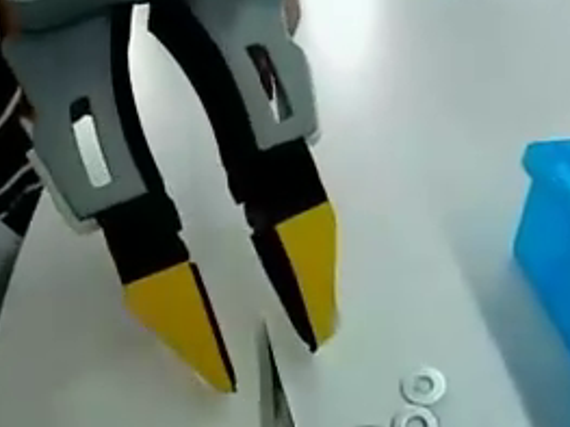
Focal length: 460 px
The depth of pixel (35,107) is 115 mm.
The distance from the camera to pixel (482,369) is 147 mm.
The distance between the lens and pixel (475,332) is 159 mm.
Measured from the camera, pixel (443,68) is 344 mm away.
Of pixel (61,59) and pixel (467,57), the more distant from the viewpoint is pixel (467,57).
From where the picture was taken, pixel (85,291) is about 196 mm away.
In the real scene, pixel (35,107) and pixel (475,332) are separated by 167 mm, point to point.
